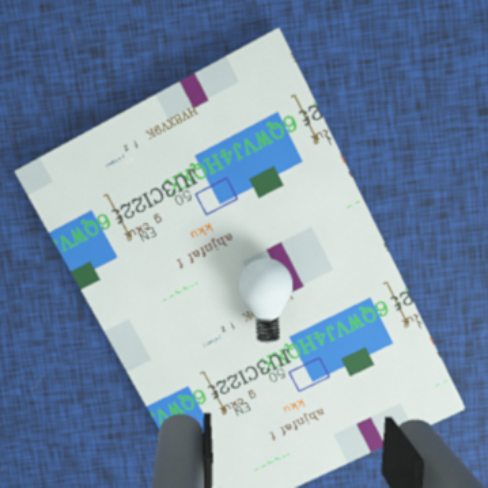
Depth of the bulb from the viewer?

It's 26.4 centimeters away.

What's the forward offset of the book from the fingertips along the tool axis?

About 14.2 centimeters.

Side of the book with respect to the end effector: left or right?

For the book, it's left.

